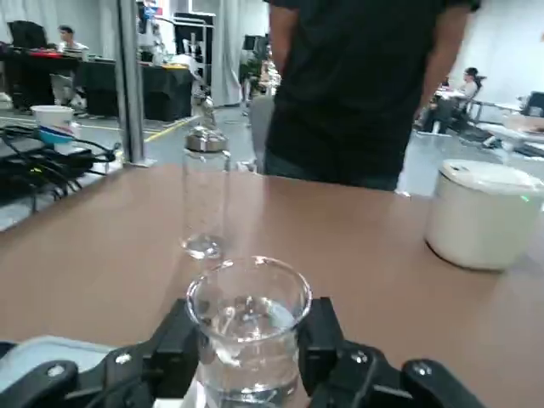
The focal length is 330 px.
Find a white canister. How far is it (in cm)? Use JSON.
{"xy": [486, 208], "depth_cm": 44.6}
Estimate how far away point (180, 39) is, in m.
6.141
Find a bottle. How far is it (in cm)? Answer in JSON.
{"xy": [206, 156], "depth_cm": 40.4}
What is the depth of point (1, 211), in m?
0.535
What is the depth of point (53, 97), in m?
5.534
